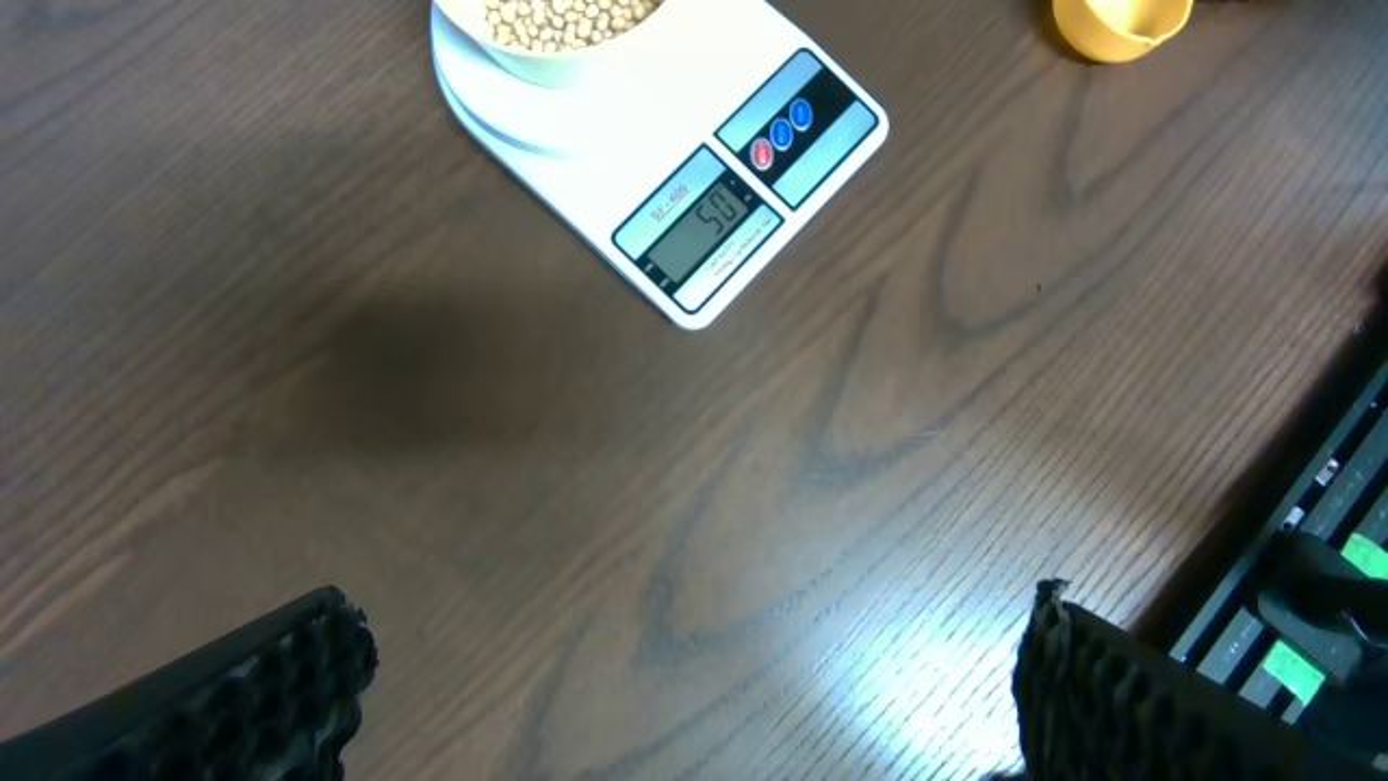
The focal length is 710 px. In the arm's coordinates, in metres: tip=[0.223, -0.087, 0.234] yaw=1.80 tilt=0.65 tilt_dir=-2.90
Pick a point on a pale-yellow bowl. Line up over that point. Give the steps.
Pale-yellow bowl: pixel (1115, 31)
Spot straight below the gripper: (699, 561)
Error right in the picture ≈ 0.208 m
Error up in the picture ≈ 0.263 m
Picture right, in the arm's axes = (cos(yaw), sin(yaw)) = (cos(1.80), sin(1.80)) = (-0.227, 0.974)
Picture up, in the arm's axes = (-sin(yaw), cos(yaw)) = (-0.974, -0.227)
Move = error right × picture right + error up × picture up = 0.208 × (-0.227, 0.974) + 0.263 × (-0.974, -0.227) = (-0.303, 0.143) m
Goal = tip + move = (0.223, -0.087) + (-0.303, 0.143) = (-0.080, 0.056) m
Distance to move = √((-0.303)² + 0.143²) = 0.335 m
Lined up before the move (within 0.02 m)? 0.335 ≥ 0.02, so no
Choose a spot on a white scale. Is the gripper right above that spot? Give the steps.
White scale: pixel (686, 174)
Spot straight below the gripper: (699, 561)
Error right in the picture ≈ -0.008 m
Error up in the picture ≈ 0.184 m
Picture right, in the arm's axes = (cos(yaw), sin(yaw)) = (cos(1.80), sin(1.80)) = (-0.227, 0.974)
Picture up, in the arm's axes = (-sin(yaw), cos(yaw)) = (-0.974, -0.227)
Move = error right × picture right + error up × picture up = -0.008 × (-0.227, 0.974) + 0.184 × (-0.974, -0.227) = (-0.177, -0.050) m
Goal = tip + move = (0.223, -0.087) + (-0.177, -0.050) = (0.046, -0.137) m
Distance to move = √((-0.177)² + (-0.050)²) = 0.184 m
Lined up (within 0.02 m)? 0.184 ≥ 0.02, so no
